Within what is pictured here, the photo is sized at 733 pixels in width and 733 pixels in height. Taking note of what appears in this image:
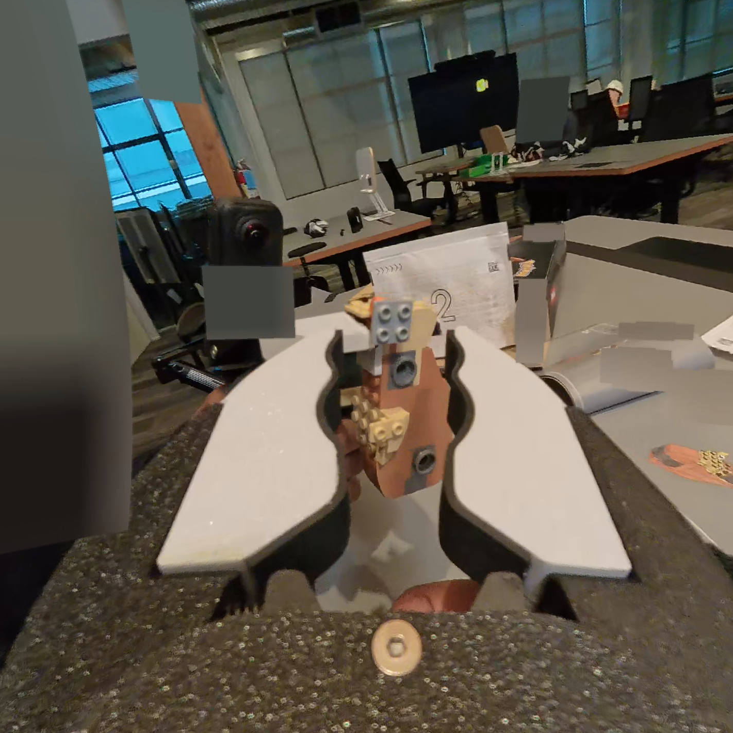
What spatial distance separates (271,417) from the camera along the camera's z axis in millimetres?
91

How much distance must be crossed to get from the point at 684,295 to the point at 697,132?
3.392 metres

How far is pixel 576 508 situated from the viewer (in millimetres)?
69

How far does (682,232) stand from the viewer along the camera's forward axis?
2.186 ft

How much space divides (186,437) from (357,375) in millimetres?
102

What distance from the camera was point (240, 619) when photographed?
54 mm

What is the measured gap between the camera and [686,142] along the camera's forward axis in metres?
2.233

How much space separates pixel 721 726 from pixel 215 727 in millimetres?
56

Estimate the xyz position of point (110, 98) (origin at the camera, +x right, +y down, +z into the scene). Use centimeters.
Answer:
(-284.4, -301.1, 486.5)

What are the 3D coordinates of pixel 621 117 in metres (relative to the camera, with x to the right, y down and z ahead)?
(2.951, -2.862, 4.526)

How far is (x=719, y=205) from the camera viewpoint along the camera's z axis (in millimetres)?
3184

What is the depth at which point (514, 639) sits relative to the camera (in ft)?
0.163

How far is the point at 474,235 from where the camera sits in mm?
455

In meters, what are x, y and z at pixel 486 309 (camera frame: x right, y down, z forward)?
(0.142, -0.066, 0.472)

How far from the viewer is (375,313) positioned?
0.147 m

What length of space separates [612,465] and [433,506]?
25.3 centimetres
